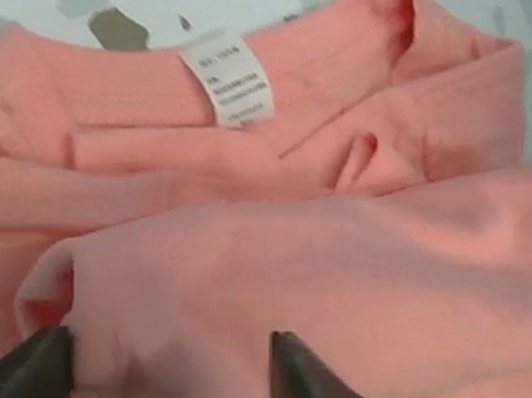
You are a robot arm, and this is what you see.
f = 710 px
What's the length of the vector from the small white label near 222,62 to the pink cloth near 374,222, in centimetres?
Answer: 7.8 centimetres
So how far away from us is the pink cloth near 374,222 in this picture, in centimetres?
Answer: 21.5 centimetres
distance from camera to the small white label near 222,62, in centimetres?
Answer: 24.4 centimetres
How much does the small white label near 222,62 measure along its longest side, in centimetres?
Answer: 3.4 centimetres
